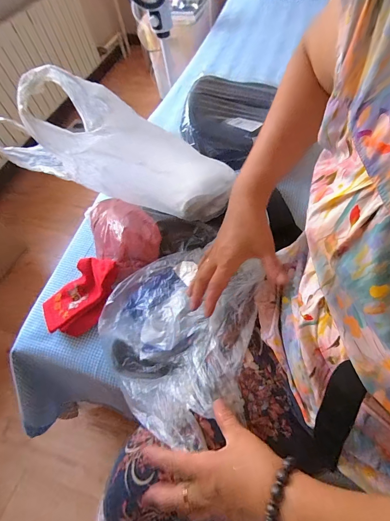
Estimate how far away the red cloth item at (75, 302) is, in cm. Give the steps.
Edge pixels: (112, 260), (51, 333)
Physical span ≈ 16.9 cm
Span in pixels = √((112 - 51)² + (333 - 260)²) = 95 px
Focal length ≈ 290 px
Distance = focal length · physical span / span in pixels = 290 · 16.9 / 95 = 51.6 cm
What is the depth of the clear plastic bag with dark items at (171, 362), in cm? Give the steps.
Edge pixels: (182, 251), (182, 450)
Physical span ≈ 29.3 cm
Span in pixels = 450 - 251 = 199 px
Distance = focal length · physical span / span in pixels = 290 · 29.3 / 199 = 42.7 cm
